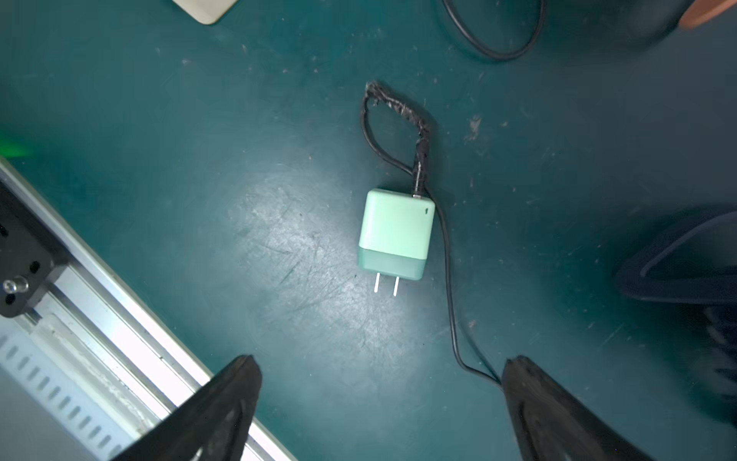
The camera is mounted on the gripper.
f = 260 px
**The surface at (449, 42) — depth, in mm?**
That's 161 millimeters.

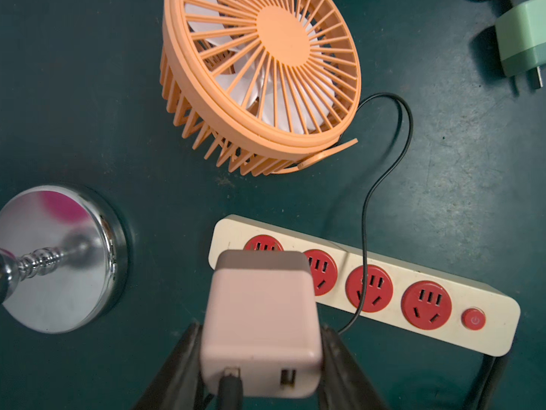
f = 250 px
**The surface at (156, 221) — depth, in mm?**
That's 256 millimeters.

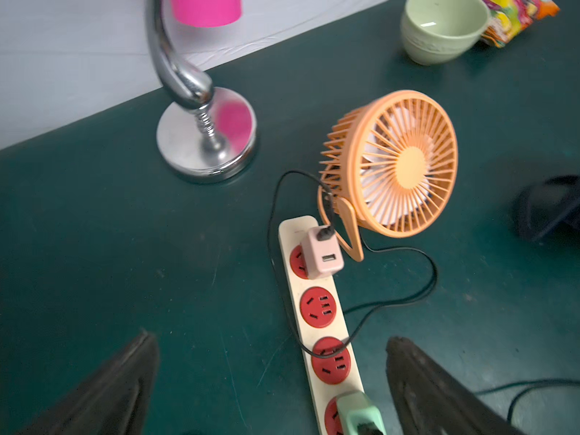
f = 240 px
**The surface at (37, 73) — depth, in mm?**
That's 296 millimeters.

